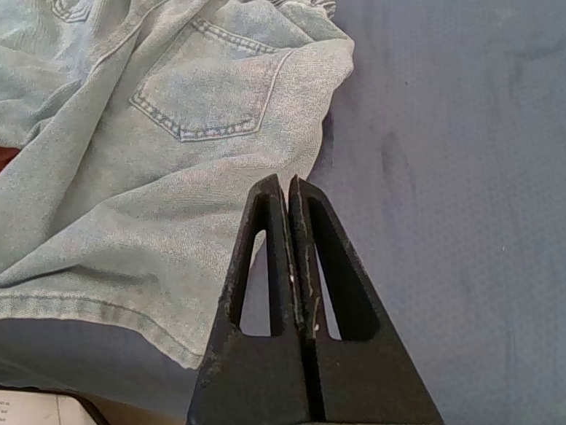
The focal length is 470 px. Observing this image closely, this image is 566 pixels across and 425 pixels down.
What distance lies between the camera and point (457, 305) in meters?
0.401

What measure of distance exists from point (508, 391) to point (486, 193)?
16.8cm

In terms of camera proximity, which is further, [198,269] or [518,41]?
[518,41]

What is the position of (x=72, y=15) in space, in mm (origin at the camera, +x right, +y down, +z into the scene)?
(-204, -190, 430)

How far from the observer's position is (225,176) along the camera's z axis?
36.0cm

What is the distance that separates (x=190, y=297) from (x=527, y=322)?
0.278 metres

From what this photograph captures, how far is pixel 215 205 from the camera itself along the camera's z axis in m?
0.357

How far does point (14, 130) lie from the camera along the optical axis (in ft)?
1.270

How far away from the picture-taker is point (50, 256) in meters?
0.345

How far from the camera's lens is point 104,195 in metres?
0.398

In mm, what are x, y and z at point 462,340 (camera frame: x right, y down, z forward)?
(144, 103, 393)

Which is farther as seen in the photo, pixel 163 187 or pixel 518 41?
pixel 518 41

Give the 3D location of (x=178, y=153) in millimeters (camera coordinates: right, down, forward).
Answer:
(-94, -53, 411)

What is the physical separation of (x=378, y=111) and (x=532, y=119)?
154mm

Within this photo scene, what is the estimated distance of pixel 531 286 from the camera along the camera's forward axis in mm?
415

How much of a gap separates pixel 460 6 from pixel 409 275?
322 mm

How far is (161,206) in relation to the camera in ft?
1.159

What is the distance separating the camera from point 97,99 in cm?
39.3

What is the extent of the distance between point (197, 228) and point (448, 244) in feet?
0.723

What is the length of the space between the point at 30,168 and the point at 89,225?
79 millimetres
